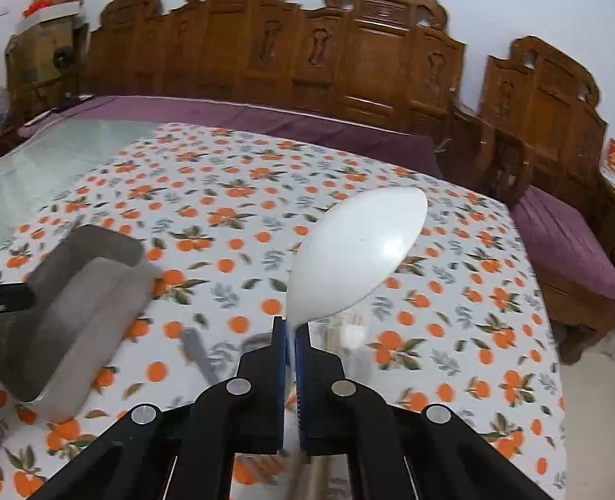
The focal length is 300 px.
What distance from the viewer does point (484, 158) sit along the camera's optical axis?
1.971ft

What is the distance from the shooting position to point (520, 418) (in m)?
0.232

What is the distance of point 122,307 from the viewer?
9.69 inches

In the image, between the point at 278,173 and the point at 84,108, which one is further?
the point at 84,108

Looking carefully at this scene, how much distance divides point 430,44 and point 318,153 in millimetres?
854

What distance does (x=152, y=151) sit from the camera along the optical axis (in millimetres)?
556

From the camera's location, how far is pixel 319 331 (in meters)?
0.300

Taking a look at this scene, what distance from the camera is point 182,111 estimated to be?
3.554ft

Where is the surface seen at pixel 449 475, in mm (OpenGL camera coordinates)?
(32, -49, -47)

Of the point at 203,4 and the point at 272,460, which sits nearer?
the point at 272,460

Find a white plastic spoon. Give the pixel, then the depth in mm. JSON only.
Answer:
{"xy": [355, 256], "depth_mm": 103}

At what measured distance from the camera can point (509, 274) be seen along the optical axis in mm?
405

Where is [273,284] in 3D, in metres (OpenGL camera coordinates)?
(-0.038, -0.038, -0.338)

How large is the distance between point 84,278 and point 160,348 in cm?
14.7

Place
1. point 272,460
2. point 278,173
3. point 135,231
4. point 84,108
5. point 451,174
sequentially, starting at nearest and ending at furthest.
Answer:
point 272,460, point 135,231, point 278,173, point 451,174, point 84,108

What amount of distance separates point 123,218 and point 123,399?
0.908ft

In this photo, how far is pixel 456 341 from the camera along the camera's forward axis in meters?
0.305

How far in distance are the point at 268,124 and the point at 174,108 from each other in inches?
18.88
